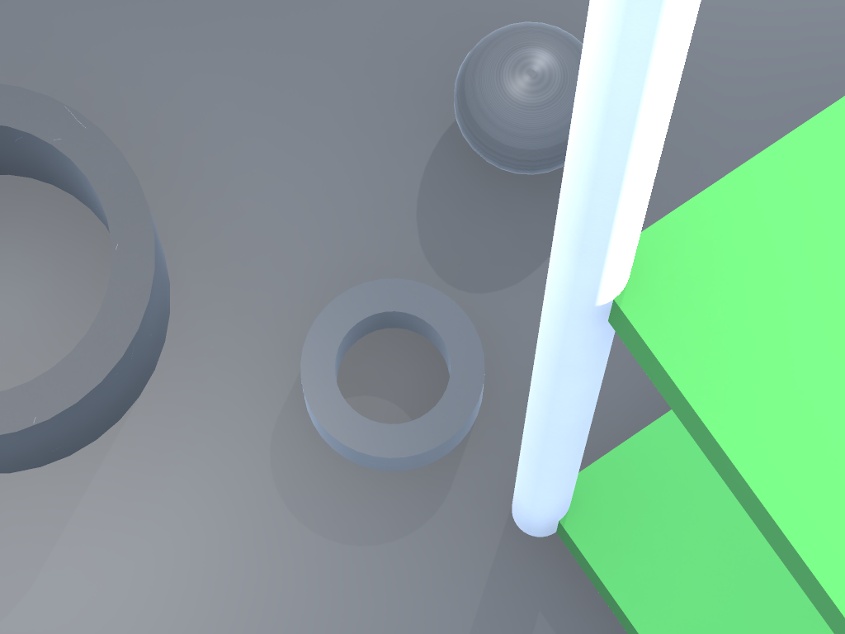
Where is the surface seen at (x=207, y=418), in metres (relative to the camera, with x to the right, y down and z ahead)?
(-0.061, 0.028, 0.823)

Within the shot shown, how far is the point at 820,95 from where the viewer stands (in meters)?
0.846

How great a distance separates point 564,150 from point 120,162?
0.123 meters

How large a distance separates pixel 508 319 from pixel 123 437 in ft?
0.373

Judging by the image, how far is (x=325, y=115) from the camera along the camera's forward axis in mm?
845

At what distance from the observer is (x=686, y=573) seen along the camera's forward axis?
0.794 m

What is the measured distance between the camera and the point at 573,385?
0.631m

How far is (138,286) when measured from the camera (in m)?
0.782

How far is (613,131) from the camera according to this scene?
1.506 ft

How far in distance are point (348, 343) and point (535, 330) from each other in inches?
2.11

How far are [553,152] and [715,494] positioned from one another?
105 mm

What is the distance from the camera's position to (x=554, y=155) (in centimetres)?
81.1

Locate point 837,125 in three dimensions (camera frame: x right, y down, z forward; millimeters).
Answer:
(81, -38, 573)

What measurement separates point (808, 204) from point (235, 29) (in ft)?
1.039

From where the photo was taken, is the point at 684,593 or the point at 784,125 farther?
the point at 784,125

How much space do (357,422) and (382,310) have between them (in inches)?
1.27

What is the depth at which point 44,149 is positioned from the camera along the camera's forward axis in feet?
2.632

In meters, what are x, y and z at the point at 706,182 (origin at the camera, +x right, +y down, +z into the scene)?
(0.082, -0.039, 0.840)

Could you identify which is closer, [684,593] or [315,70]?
[684,593]

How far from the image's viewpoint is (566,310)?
57.3 centimetres
